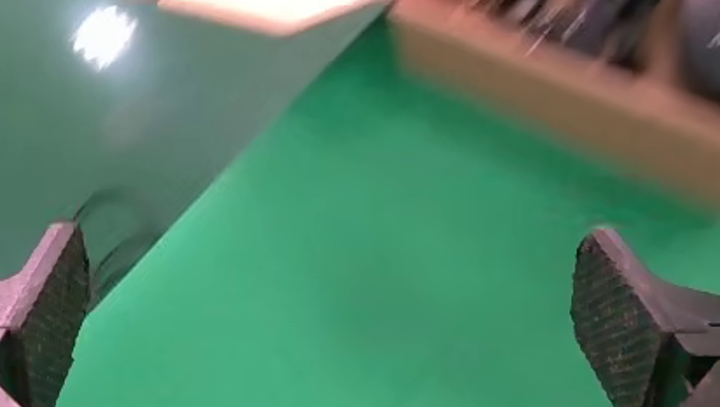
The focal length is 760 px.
When you look at this picture and think about how far things are from the camera, which would you say is nearer, the point at (35, 287) or the point at (703, 229)?
Answer: The point at (35, 287)
distance from camera to the point at (399, 23) (inches)?
Answer: 16 inches
distance camera the point at (371, 206)
(Unit: inches)
Answer: 15 inches
Say how far the point at (703, 229) is from the point at (35, 287). (Unit: inches)
Answer: 12 inches
Estimate depth: the point at (458, 386). (Unit: inches)
Answer: 14 inches
The point at (453, 131) is how far from the camera (inches)?
Answer: 16 inches
distance camera the point at (355, 133)
(Unit: inches)
Answer: 16 inches
